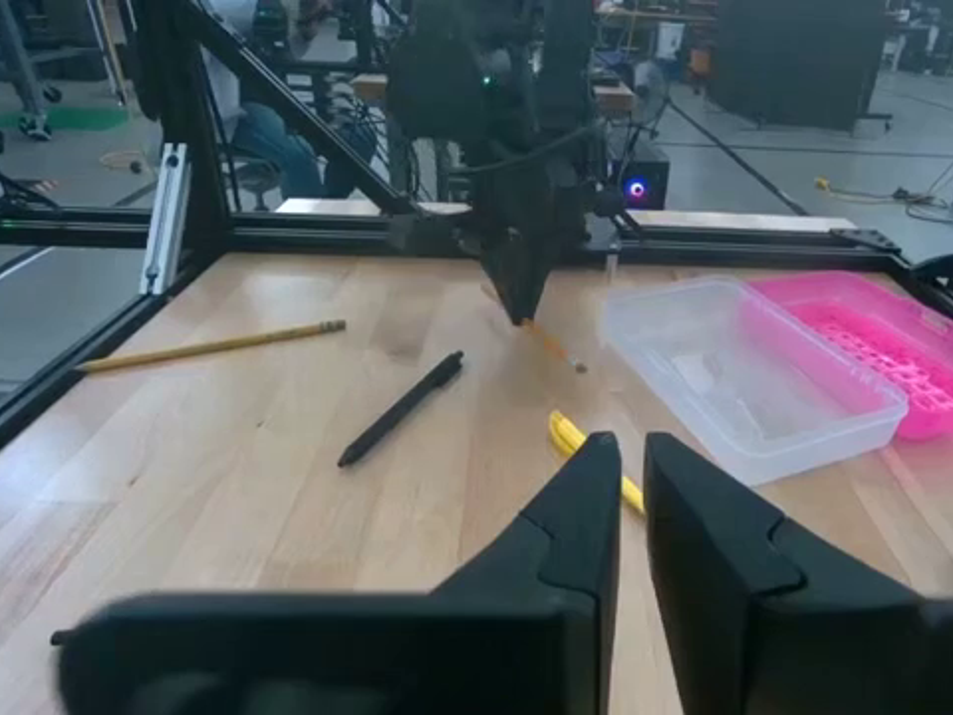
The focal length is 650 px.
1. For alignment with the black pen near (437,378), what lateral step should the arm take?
Just about 110 millimeters to the left.
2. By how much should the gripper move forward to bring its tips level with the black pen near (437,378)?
Approximately 332 millimeters.
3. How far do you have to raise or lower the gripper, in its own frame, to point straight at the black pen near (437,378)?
You'd move 125 millimeters down.
